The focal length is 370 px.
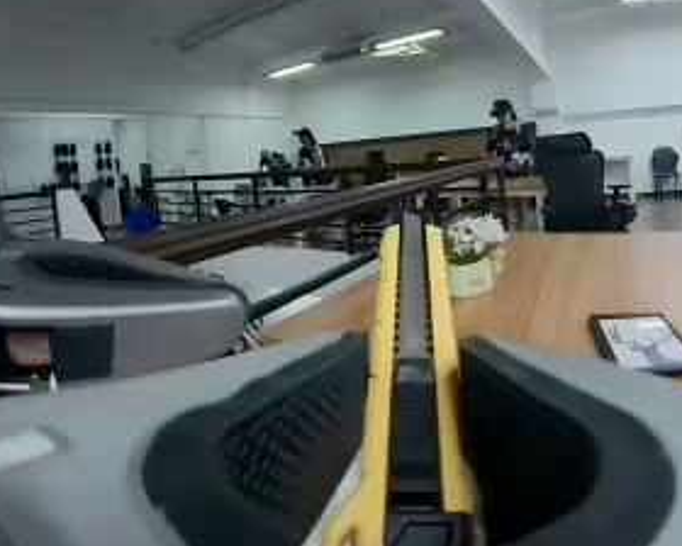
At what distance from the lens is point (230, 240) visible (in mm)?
836

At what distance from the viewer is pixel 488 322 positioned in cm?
70.6

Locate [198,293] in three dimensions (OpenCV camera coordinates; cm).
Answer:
(-5.8, 1.0, 15.6)

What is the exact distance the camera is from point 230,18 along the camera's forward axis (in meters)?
4.741

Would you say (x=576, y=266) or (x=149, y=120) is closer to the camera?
(x=576, y=266)

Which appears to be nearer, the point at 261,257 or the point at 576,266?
the point at 576,266

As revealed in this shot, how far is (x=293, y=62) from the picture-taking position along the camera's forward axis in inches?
238.55

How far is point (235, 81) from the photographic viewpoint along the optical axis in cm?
644.3

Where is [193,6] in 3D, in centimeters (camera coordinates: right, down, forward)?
(-232.4, -362.7, 430.9)

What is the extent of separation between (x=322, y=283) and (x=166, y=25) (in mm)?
6096

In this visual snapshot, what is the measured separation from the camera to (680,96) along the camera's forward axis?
3.672m

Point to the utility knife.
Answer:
(400, 371)

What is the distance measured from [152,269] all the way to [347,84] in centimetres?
716.2

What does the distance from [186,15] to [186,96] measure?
1766 mm

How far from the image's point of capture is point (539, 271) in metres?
0.919

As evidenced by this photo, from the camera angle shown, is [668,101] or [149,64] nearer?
[668,101]

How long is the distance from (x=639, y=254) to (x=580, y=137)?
1920 millimetres

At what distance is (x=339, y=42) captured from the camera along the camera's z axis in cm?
566.7
